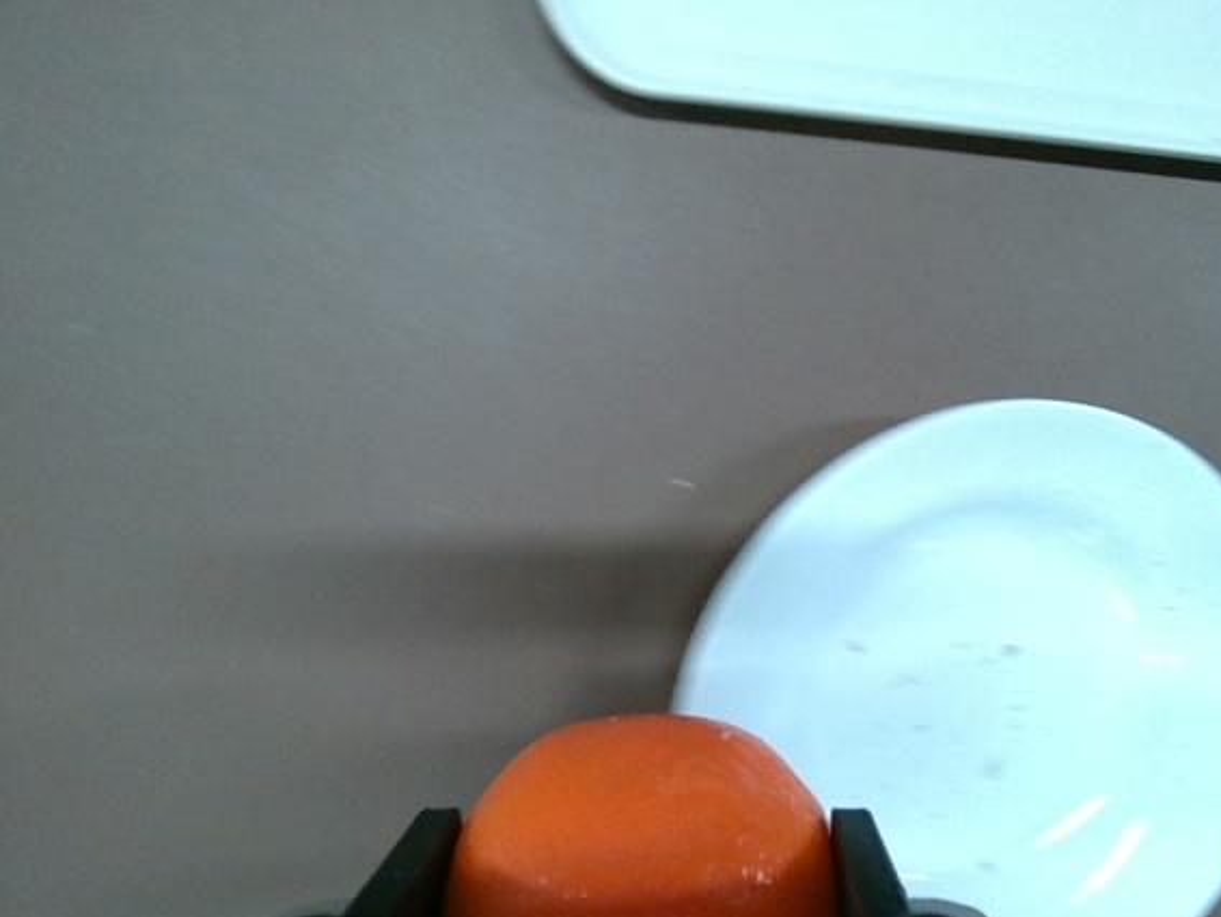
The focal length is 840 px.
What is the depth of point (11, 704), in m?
0.23
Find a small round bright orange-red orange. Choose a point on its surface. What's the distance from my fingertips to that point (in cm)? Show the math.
Where the fingertips would meet: pixel (644, 843), depth ≈ 16.4 cm
Small round bright orange-red orange: pixel (639, 864), depth ≈ 12.6 cm
Forward = object depth − fingertip depth = 12.6 − 16.4 = -3.8 cm
Right of the fingertips ≈ 0.2 cm
Down from the fingertips ≈ -1.1 cm
Straight-line distance = √(forward² + right² + down²) = √((-3.8)² + 0.2² + (-1.1)²) = 4.0 cm
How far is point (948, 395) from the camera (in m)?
0.28
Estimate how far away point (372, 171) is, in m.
0.23
